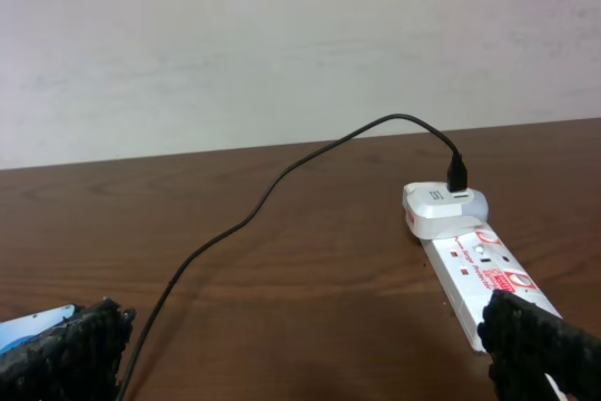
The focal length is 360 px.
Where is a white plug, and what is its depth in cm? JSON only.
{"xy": [444, 213], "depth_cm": 31.7}
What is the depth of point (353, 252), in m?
0.366
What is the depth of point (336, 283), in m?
0.332
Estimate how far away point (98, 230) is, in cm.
45.2
